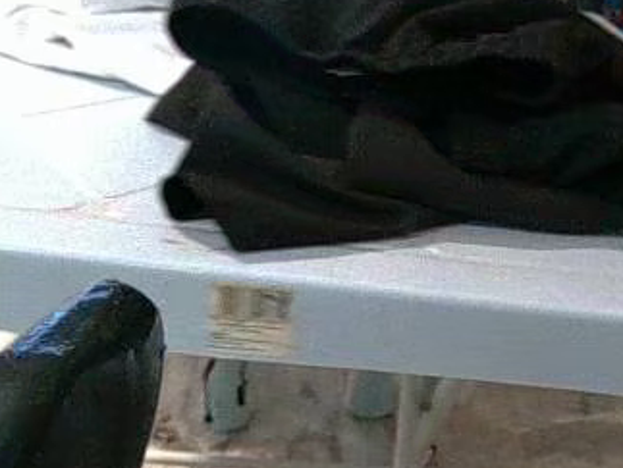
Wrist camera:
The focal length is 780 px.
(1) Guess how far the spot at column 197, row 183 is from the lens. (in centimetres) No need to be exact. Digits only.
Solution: 33
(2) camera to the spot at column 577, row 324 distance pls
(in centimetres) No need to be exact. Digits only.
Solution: 31
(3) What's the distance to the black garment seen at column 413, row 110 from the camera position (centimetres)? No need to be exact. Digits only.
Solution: 36
